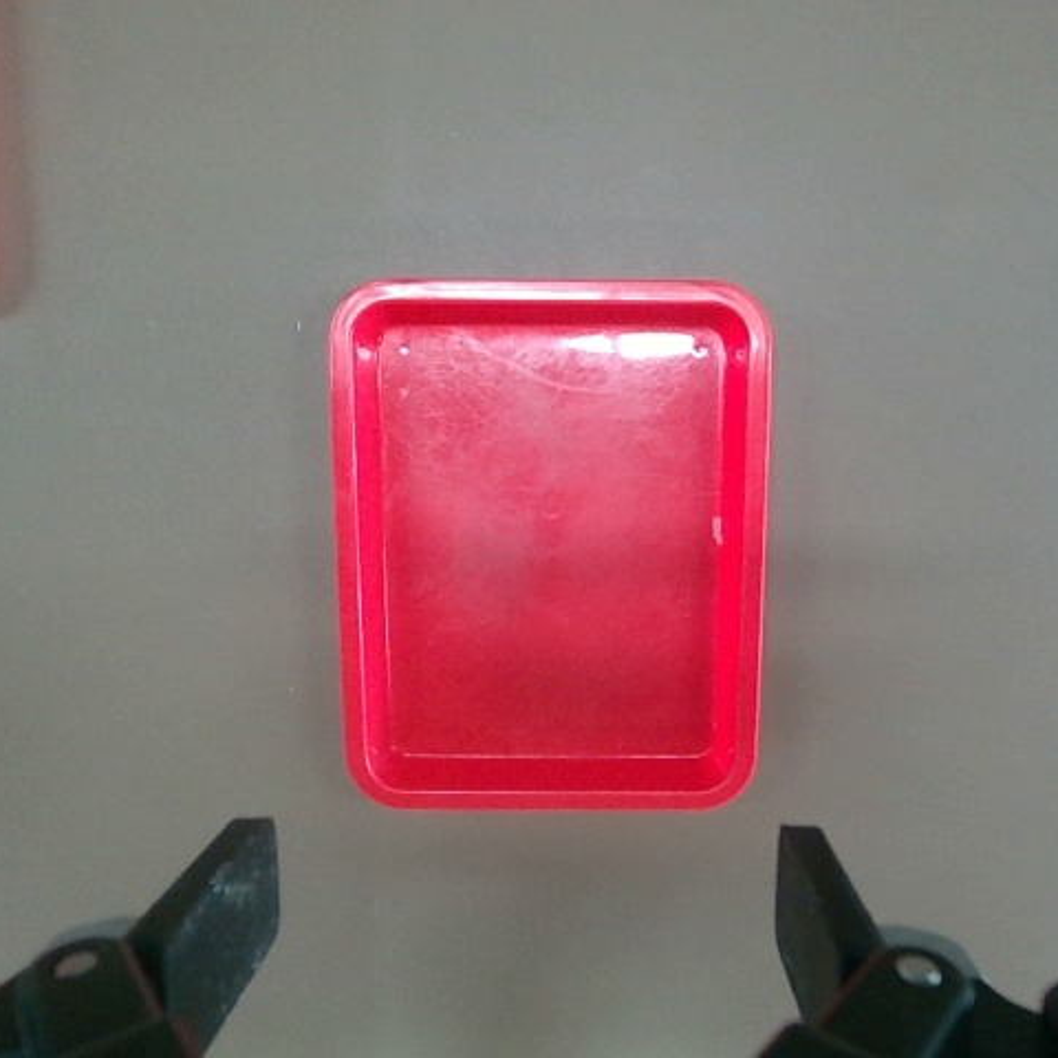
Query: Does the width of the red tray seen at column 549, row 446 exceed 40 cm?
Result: No
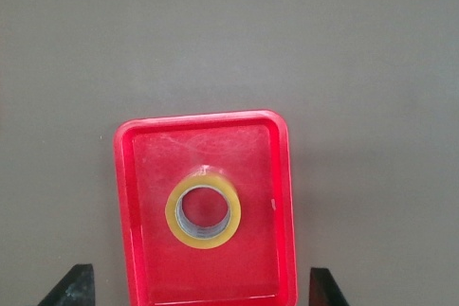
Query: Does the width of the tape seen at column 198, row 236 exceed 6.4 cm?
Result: Yes
